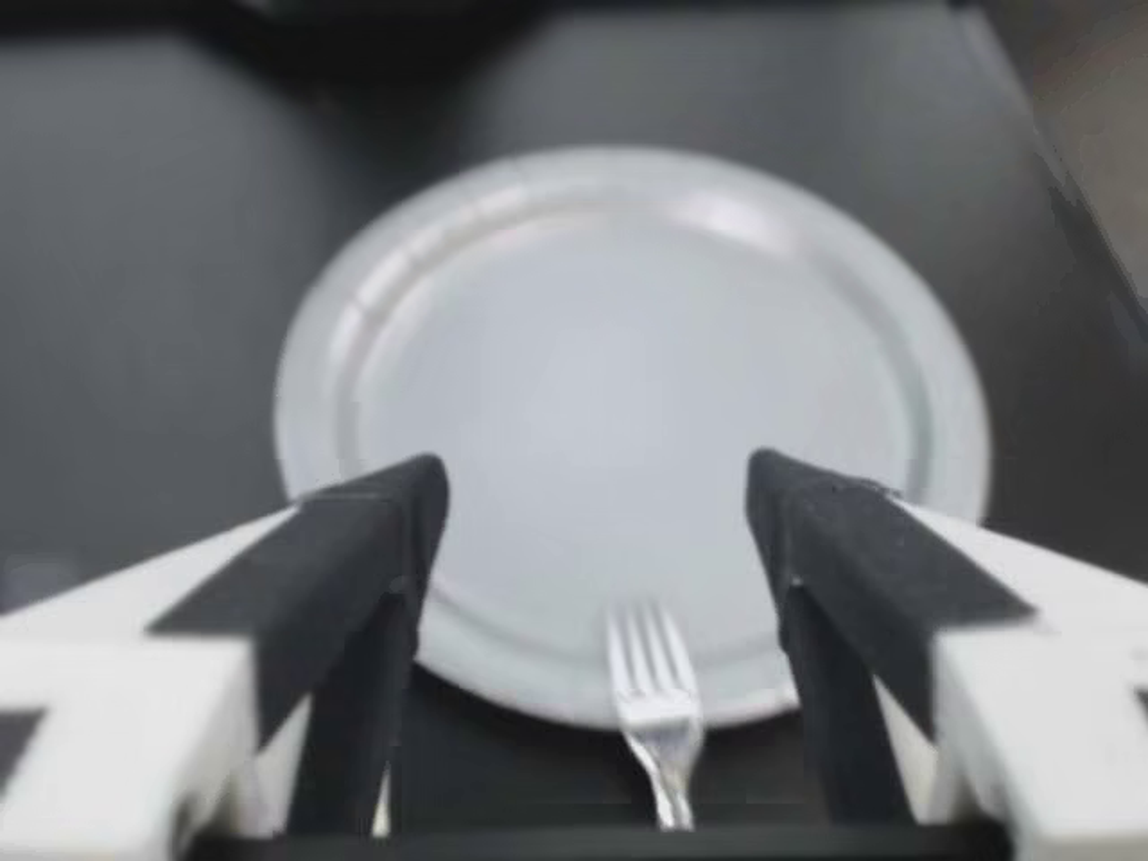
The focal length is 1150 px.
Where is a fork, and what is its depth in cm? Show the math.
Pixel: (650, 707)
Edges: (618, 726), (701, 710)
Apparent size = sqrt((701 - 618)**2 + (726 - 710)**2) = 85 px
Real size ~ 2.6 cm
Distance from the camera = focal length * real size / apparent size = 1150 * 2.6 / 85 = 35.2 cm
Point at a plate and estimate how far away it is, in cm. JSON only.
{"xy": [626, 357], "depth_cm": 45.4}
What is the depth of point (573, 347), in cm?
45.6
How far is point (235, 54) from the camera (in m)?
0.566
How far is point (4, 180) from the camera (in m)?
0.509
